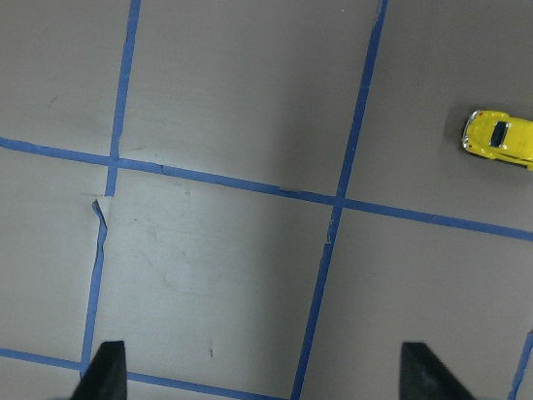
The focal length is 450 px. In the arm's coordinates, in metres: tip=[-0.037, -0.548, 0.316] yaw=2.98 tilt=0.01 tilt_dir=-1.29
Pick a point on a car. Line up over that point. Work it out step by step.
Car: at (495, 135)
Going straight down, the gripper lands at: (240, 213)
Error right in the image ≈ 0.247 m
Error up in the image ≈ 0.078 m
Image right, in the arm's axes = (cos(yaw), sin(yaw)) = (cos(2.98), sin(2.98)) = (-0.987, 0.161)
Image up, in the arm's axes = (-sin(yaw), cos(yaw)) = (-0.161, -0.987)
Move = error right × image right + error up × image up = 0.247 × (-0.987, 0.161) + 0.078 × (-0.161, -0.987) = (-0.256, -0.037) m
New position = tip + move = (-0.037, -0.548) + (-0.256, -0.037) = (-0.293, -0.585) m
Length of the move = √((-0.256)² + (-0.037)²) = 0.259 m
Already lined up (within 0.02 m)? 0.259 ≥ 0.02, so no
